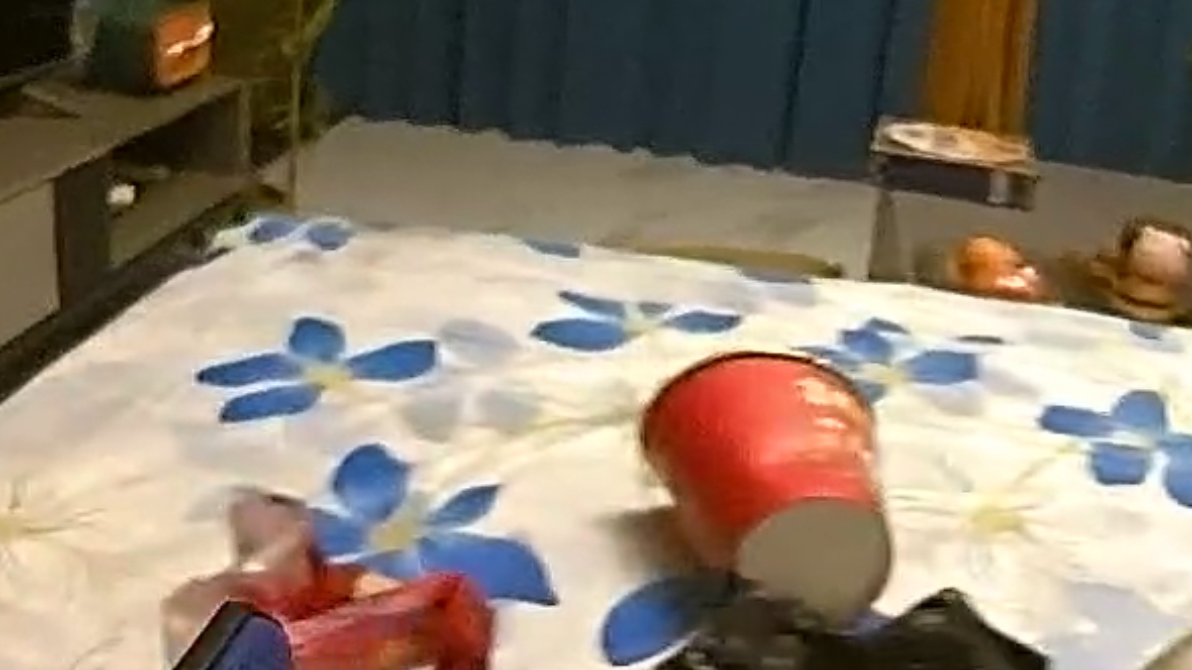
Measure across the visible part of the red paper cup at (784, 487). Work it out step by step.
True size: about 6.1 cm
Opposite edges: (675, 504), (873, 475)
Size in pixels = sqrt((873 - 675)^2 + (504 - 475)^2) = 200 px
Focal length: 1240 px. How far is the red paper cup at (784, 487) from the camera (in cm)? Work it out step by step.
Distance = focal length * true size / size in pixels = 1240 * 6.1 / 200 = 37.8 cm
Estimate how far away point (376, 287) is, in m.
0.568
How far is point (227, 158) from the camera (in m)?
2.037
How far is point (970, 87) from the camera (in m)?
3.223
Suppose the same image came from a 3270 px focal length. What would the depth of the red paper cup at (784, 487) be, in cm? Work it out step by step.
Distance = focal length * true size / size in pixels = 3270 * 6.1 / 200 = 99.7 cm
